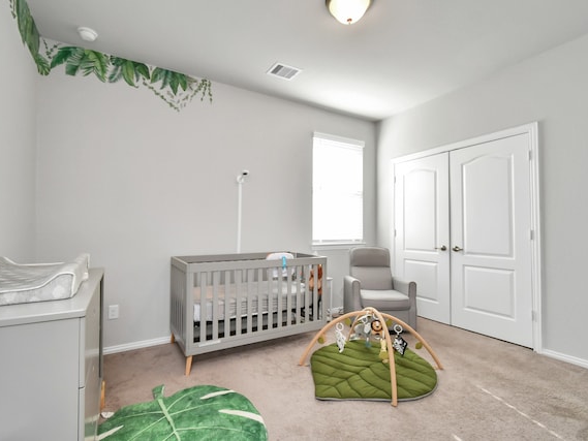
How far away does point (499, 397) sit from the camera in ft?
6.24

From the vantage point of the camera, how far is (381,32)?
2274mm

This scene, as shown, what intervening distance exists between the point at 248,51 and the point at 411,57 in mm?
1387

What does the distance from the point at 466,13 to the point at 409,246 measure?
238 centimetres

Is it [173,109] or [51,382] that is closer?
[51,382]

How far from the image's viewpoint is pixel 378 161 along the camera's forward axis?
13.8ft

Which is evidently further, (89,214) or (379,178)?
(379,178)

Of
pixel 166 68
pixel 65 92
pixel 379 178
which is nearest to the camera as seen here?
pixel 65 92

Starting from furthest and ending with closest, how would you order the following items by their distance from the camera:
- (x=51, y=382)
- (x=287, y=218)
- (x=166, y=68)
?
(x=287, y=218) > (x=166, y=68) > (x=51, y=382)

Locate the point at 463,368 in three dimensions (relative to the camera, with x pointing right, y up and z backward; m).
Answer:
(1.25, -1.09, -2.29)

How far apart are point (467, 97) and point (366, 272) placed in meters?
2.10

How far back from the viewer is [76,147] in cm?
235

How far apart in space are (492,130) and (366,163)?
1487mm

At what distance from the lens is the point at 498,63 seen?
2.78 meters

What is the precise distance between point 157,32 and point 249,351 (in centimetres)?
259

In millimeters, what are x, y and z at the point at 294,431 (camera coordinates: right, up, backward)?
(-2, -1069, -1535)

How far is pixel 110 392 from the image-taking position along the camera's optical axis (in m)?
1.84

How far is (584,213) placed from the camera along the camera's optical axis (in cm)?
242

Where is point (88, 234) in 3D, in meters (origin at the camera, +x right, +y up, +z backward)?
(-1.66, -0.12, -2.38)

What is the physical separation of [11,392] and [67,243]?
74.1 inches

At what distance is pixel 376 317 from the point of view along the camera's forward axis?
2.21m

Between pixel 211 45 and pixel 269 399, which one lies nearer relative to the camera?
pixel 269 399

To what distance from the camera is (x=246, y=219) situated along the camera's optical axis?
10.3 ft
